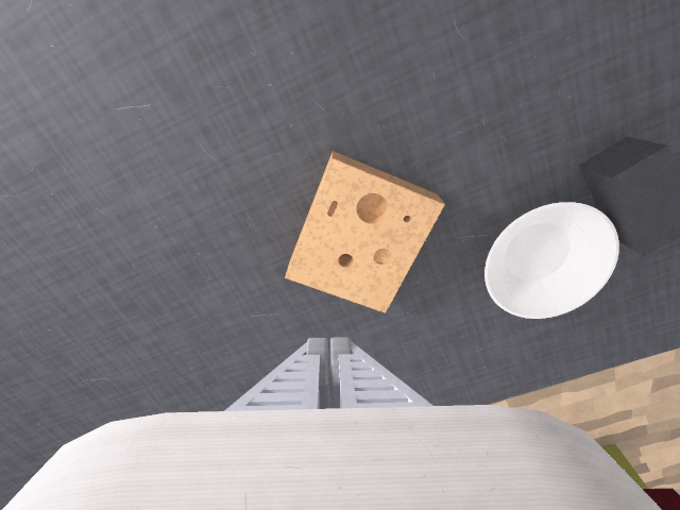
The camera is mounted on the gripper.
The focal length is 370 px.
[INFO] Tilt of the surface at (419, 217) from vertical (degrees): 90 degrees
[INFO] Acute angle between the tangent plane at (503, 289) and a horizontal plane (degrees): 43 degrees
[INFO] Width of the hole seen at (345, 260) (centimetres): 1.1cm
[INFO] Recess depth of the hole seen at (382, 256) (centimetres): 0.3cm
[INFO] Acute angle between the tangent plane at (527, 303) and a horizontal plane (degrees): 45 degrees
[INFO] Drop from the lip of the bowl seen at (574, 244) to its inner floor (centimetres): 2.1cm
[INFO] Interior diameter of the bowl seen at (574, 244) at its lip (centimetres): 9.4cm
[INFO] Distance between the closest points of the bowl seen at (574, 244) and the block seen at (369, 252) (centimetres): 4.8cm
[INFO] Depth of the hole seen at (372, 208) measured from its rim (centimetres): 0.9cm
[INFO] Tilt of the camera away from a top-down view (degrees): 26 degrees
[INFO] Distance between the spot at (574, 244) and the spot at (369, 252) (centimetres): 16.4cm
